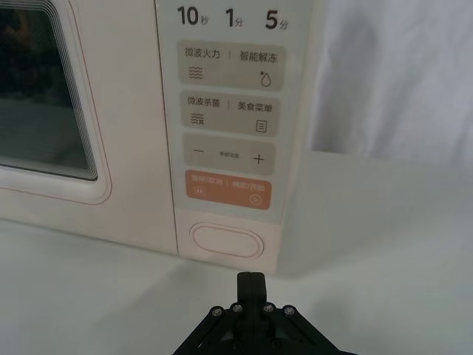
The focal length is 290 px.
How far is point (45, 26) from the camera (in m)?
0.17
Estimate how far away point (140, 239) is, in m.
0.25
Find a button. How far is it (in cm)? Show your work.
Position in the image: (220, 239)
Endpoints: (190, 233), (263, 248)
Size in the image = √((263 − 190)² + (248 − 233)²) = 75 px
Actual size ≈ 5.7 cm
Depth = focal length × actual size / size in the image = 290 × 5.7 / 75 = 22.0 cm
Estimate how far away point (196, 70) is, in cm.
15.9
